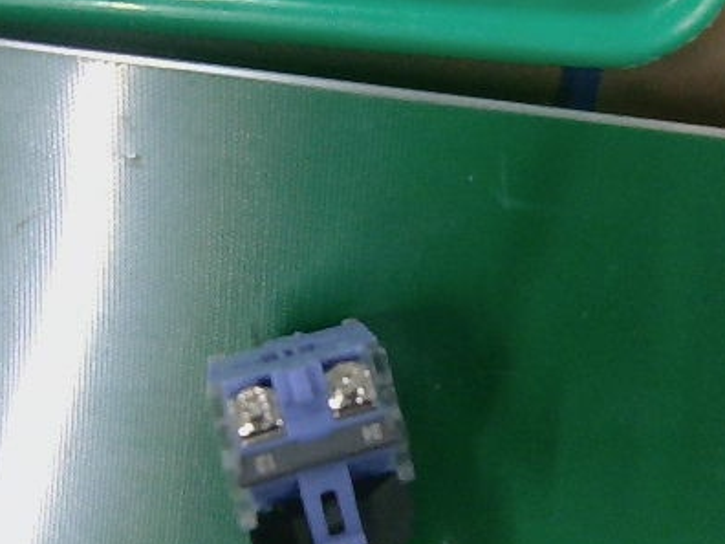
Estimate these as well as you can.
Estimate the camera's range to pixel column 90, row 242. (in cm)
17.5 cm
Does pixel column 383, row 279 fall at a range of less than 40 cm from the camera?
yes
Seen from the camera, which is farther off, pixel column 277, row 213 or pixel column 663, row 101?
pixel column 663, row 101
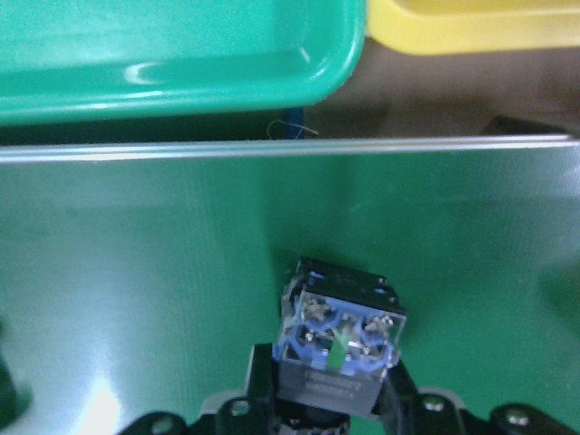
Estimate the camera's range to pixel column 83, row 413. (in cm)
17.9 cm
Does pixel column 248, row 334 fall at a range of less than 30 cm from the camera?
yes
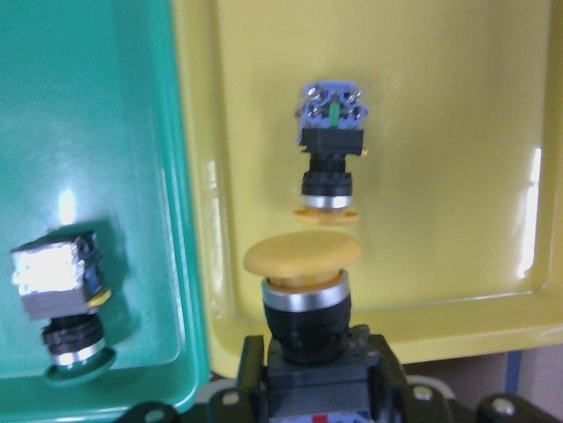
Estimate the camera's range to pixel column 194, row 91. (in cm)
21.3 cm
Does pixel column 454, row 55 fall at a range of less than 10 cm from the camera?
no
